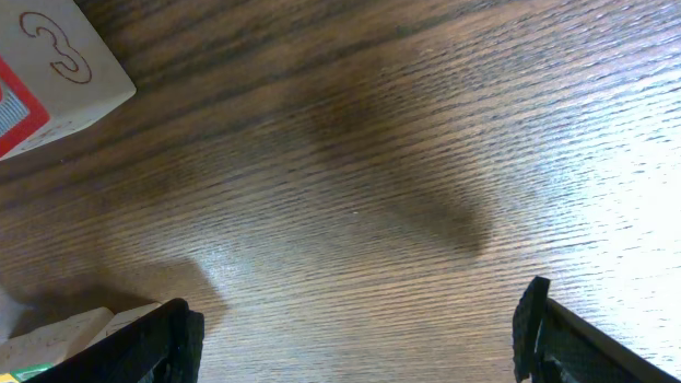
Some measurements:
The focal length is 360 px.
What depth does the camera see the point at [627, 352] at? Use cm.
6.3 centimeters
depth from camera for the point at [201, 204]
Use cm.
12.6 centimeters
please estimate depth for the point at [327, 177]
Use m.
0.112 meters
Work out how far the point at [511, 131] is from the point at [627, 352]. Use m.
0.055 meters
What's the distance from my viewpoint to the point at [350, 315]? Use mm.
138 millimeters
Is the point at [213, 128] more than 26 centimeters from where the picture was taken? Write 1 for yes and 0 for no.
0
